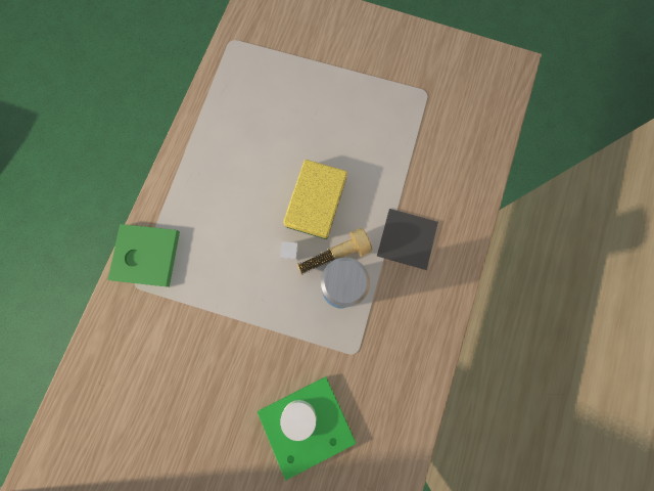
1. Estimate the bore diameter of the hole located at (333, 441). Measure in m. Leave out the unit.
0.010
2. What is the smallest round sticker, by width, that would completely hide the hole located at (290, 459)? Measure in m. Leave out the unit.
0.010
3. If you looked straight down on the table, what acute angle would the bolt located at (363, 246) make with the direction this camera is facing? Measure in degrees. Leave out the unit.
66
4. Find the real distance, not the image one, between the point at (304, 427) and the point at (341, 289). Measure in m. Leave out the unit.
0.206
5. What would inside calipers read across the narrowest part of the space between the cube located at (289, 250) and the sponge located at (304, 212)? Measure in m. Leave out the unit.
0.020
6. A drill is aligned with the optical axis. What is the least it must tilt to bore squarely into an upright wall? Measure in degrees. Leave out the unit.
79
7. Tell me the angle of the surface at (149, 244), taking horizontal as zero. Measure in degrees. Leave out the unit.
0
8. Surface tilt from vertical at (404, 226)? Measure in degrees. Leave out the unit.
90
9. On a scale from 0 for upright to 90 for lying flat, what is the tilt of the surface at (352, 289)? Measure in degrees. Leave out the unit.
90
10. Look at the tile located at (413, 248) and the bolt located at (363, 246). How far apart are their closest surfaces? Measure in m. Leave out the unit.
0.014
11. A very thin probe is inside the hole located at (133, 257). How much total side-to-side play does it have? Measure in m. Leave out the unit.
0.025
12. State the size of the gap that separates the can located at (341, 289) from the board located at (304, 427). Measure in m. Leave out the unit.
0.093
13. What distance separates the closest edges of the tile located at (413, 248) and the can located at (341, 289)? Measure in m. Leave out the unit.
0.044
